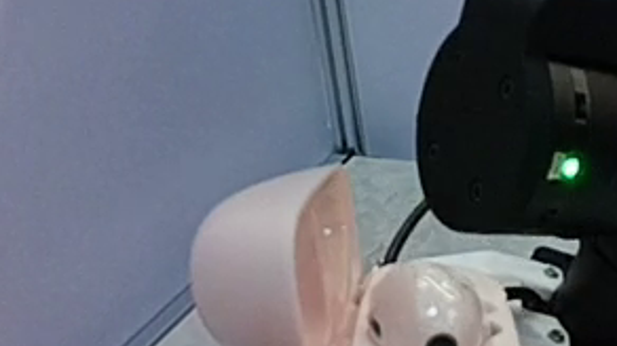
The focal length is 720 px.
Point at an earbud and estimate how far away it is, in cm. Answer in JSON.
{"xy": [425, 313], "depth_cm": 7.2}
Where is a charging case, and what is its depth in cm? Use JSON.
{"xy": [284, 285], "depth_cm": 7.1}
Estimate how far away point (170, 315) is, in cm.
62.1
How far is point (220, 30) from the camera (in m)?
0.720
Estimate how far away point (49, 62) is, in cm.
51.8
